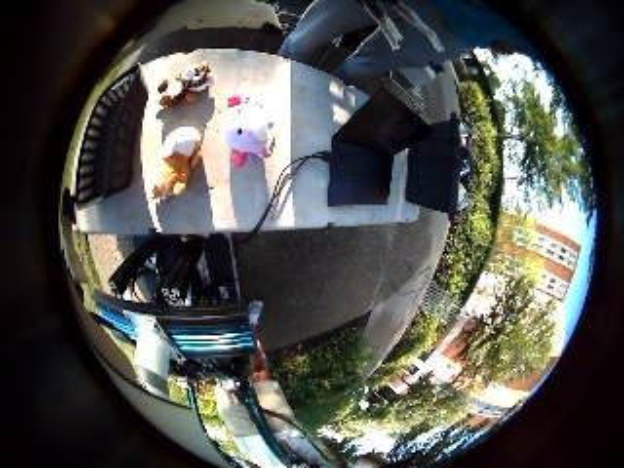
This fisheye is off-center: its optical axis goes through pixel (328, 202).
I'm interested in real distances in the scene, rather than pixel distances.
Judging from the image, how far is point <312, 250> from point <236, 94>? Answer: Approx. 106.1 cm.
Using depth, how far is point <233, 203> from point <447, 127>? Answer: Approx. 91.7 cm.
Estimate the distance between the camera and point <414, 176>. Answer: Approx. 69.9 cm.
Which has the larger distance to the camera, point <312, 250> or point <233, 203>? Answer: Point <312, 250>.
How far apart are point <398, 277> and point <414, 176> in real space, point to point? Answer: Approx. 187.5 cm.
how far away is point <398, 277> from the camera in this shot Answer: Approx. 201.1 cm.
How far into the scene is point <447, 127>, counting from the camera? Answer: Approx. 48.2 cm.
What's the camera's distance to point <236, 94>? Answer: Approx. 29.8 cm.
